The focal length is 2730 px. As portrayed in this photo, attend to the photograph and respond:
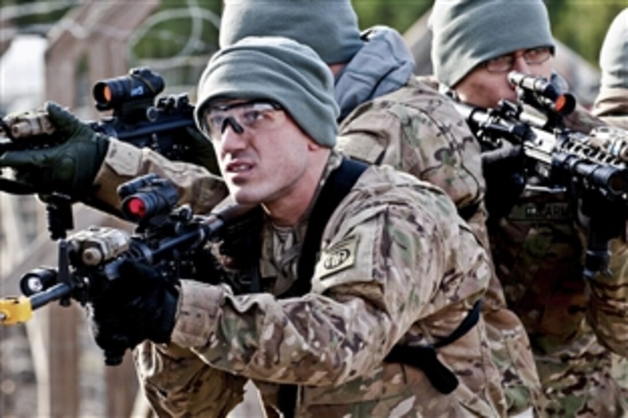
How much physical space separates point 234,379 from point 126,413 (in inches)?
279

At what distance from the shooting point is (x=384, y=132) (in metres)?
8.24

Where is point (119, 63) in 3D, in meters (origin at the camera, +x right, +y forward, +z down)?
(-1.00, 13.99, -0.75)

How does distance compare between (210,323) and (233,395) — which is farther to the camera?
(233,395)

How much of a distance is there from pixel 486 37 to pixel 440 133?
1539mm

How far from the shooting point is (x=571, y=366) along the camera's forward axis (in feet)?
34.2

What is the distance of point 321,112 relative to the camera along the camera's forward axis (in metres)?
7.26

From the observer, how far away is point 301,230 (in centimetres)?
740

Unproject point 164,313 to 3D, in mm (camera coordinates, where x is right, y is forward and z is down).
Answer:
(-350, 6391, 245)

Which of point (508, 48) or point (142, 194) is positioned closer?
point (142, 194)

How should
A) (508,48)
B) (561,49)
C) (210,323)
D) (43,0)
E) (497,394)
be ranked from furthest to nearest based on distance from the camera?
(43,0), (561,49), (508,48), (497,394), (210,323)

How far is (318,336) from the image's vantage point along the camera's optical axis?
653 cm

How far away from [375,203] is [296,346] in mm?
622

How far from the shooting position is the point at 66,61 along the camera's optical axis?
13.9 metres

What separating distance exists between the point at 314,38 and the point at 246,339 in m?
2.46

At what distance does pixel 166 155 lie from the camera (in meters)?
8.97

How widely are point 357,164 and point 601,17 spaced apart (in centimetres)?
4022

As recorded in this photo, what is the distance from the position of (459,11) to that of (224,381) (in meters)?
2.62

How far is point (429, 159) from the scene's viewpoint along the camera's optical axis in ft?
27.4

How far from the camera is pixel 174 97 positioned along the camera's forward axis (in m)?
9.00

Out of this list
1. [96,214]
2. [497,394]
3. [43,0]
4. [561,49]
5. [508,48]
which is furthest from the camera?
[43,0]

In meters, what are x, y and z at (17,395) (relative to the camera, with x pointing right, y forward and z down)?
(-2.12, 19.53, 1.33)
